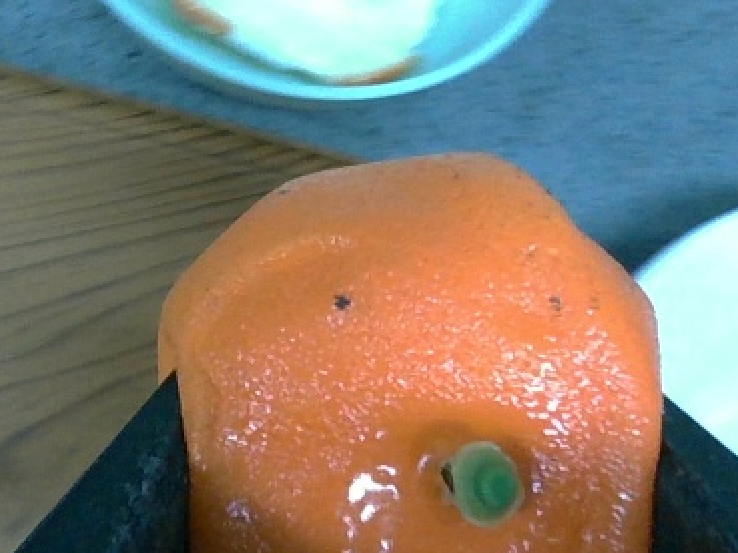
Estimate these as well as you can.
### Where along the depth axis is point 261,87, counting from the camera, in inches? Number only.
6.5

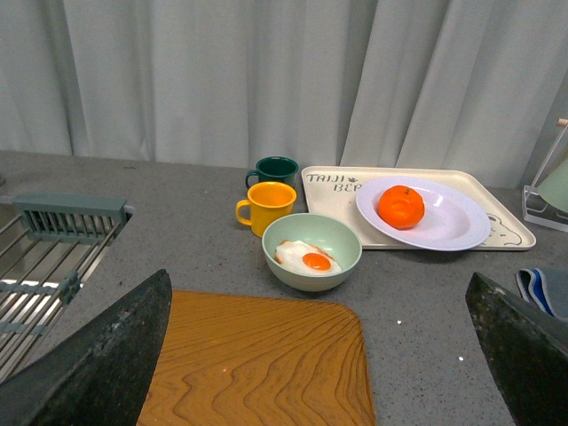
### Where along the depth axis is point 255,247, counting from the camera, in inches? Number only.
21.9

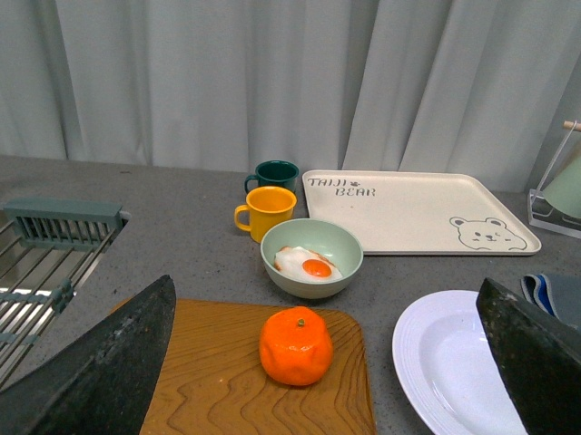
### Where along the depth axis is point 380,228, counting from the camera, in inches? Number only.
24.5

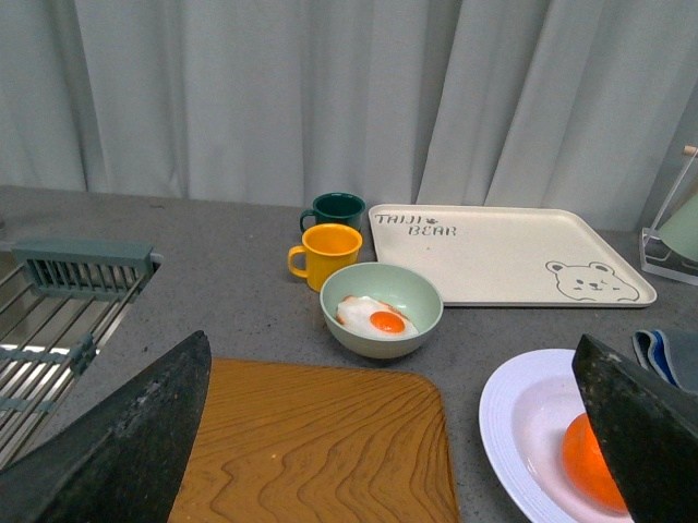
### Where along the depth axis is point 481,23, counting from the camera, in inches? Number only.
23.5

